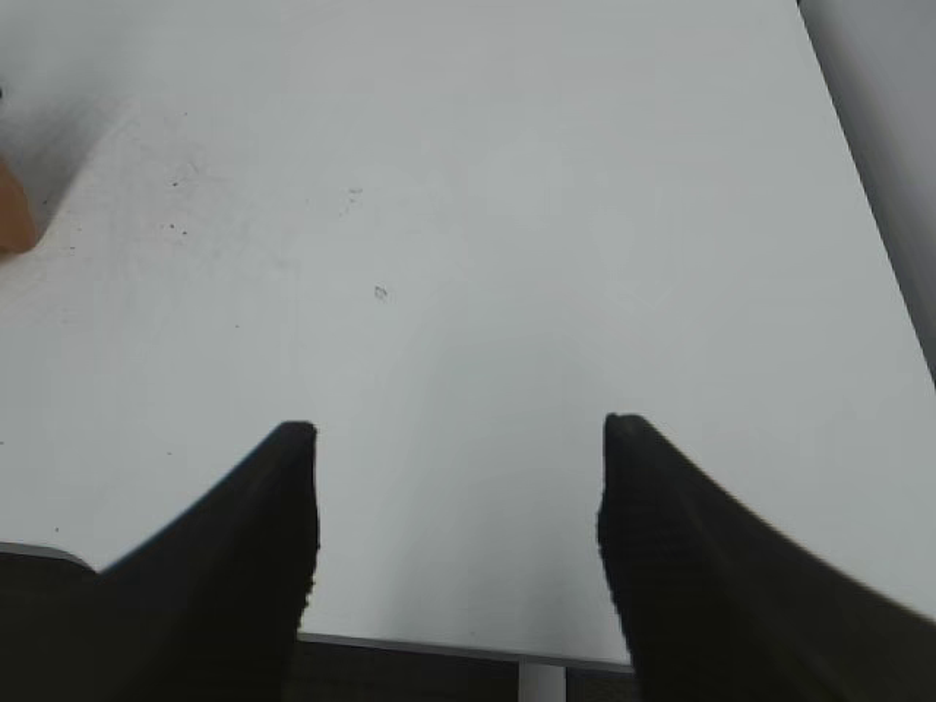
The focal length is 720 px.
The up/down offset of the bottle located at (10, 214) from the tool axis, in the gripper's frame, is 3.3 centimetres down.
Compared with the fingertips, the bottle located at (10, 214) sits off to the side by 23.7 centimetres left.
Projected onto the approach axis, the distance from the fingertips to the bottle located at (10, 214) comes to 28.4 centimetres.
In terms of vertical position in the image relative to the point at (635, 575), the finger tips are further up.
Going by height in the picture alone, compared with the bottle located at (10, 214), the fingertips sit lower.
